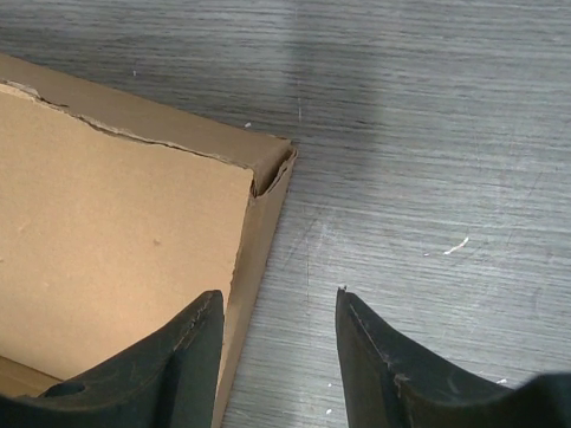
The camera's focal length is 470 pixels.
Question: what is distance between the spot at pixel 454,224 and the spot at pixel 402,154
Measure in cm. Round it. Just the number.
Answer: 4

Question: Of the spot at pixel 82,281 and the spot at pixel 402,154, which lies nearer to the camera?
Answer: spot at pixel 402,154

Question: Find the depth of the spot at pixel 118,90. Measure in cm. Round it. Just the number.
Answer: 20

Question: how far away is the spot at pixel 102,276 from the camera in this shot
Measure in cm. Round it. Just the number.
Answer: 24

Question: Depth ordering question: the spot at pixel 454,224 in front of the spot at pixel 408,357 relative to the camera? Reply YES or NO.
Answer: NO.

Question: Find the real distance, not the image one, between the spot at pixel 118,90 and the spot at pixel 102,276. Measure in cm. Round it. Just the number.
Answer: 10

